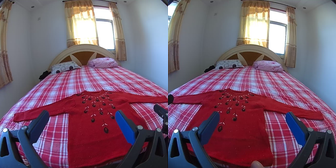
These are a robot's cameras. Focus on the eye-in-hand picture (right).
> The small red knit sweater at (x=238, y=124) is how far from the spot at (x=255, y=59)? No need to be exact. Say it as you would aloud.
One thousand seven hundred eighty-two millimetres
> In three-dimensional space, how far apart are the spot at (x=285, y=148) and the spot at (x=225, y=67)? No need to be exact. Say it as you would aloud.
One thousand five hundred forty-nine millimetres
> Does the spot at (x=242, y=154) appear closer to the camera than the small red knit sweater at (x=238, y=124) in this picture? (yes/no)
Yes
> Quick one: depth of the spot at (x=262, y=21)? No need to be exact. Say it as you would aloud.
One thousand five hundred eighty millimetres
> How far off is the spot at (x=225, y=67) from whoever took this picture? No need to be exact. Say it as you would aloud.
One thousand four hundred ninety-five millimetres
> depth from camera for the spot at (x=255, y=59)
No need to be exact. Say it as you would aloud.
One thousand nine hundred two millimetres
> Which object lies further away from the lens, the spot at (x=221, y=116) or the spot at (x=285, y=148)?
The spot at (x=221, y=116)
